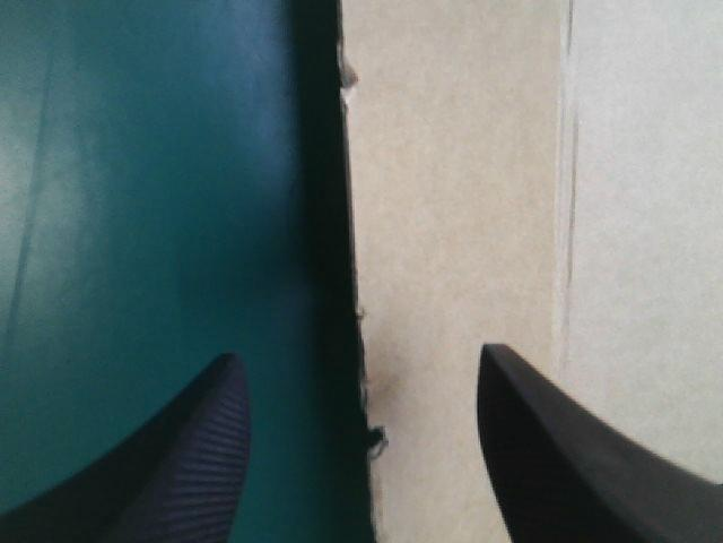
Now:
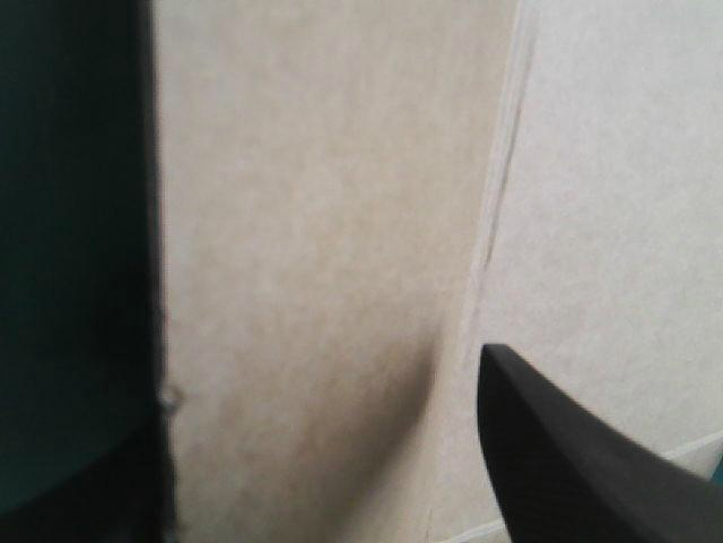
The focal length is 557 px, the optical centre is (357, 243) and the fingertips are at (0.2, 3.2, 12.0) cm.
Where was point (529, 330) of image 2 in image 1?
[617, 338]
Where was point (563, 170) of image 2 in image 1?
[621, 209]
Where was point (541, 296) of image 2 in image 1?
[623, 310]
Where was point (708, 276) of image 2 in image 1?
out of view
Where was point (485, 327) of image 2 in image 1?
[576, 333]
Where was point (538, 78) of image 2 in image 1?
[585, 145]
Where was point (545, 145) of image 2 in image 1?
[600, 191]
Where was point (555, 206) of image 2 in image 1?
[620, 236]
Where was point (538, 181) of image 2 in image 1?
[600, 218]
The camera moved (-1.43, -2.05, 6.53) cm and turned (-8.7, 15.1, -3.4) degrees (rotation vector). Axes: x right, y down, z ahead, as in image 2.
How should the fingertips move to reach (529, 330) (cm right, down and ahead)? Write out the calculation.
Match in image 1: (617, 338)
Lens distortion: small
Corrected for the turn = (617, 338) rotated by (8.7, -15.1, 3.4) degrees = (449, 258)
Disparity in x = 449 - 529 = -80 px
Pixels from centre = 449 - 357 = 92 px
Depth = (focal length * move right - pixels from centre * move ahead) / disparity = (557 * (-1.43) - 92 * 6.53) / (-80) = (-796.51 - 600.76) / (-80) = -1397.27 / (-80) = 17.5 cm
Right of the camera = (x - centre x) * depth / focal length = (529 - 357) * 17.5 / 557 = 5.4 cm
Down from the camera = (y - centre y) * depth / focal length = (330 - 243) * 17.5 / 557 = 2.7 cm
Offset = (right, down, depth) - fingertips = (5.4, 2.7, 17.5) - (0.2, 3.2, 12.0) = (5.2, -0.5, 5.5) cm
Would closing now pinch that exact spot? no
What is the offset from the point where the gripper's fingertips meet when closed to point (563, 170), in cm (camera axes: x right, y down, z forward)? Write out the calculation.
Match in image 1: (621, 209)
Lens distortion: small
Corrected for the turn = (621, 209) rotated by (8.7, -15.1, 3.4) degrees = (465, 139)
Disparity in x = 465 - 563 = -98 px
Pixels from centre = 465 - 357 = 108 px
Depth = (focal length * move right - pixels from centre * move ahead) / disparity = (557 * (-1.43) - 108 * 6.53) / (-98) = (-796.51 - 705.24) / (-98) = -1501.75 / (-98) = 15.3 cm
Right of the camera = (x - centre x) * depth / focal length = (563 - 357) * 15.3 / 557 = 5.7 cm
Down from the camera = (y - centre y) * depth / focal length = (170 - 243) * 15.3 / 557 = -2.0 cm
Offset = (right, down, depth) - fingertips = (5.7, -2.0, 15.3) - (0.2, 3.2, 12.0) = (5.5, -5.2, 3.3) cm
Would closing now pinch that exact spot? no
